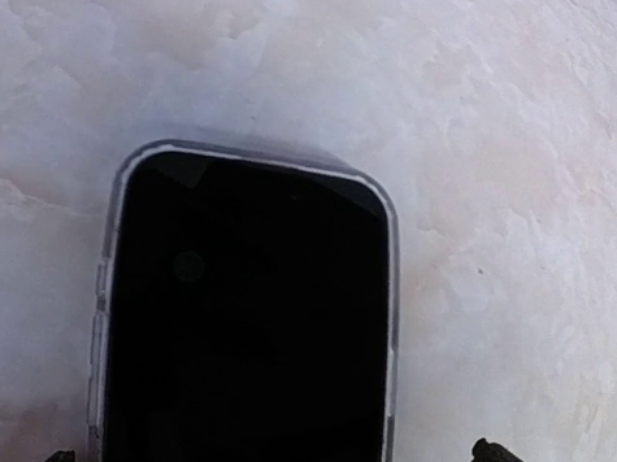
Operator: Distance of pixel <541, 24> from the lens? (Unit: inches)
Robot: 8.5in
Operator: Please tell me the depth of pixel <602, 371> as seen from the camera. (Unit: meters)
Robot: 0.167m
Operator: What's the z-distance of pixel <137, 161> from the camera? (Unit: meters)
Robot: 0.115m
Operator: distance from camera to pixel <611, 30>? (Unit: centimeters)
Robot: 26.1cm
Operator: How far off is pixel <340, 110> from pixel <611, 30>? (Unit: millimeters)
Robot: 263mm
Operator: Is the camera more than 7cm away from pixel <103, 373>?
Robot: Yes
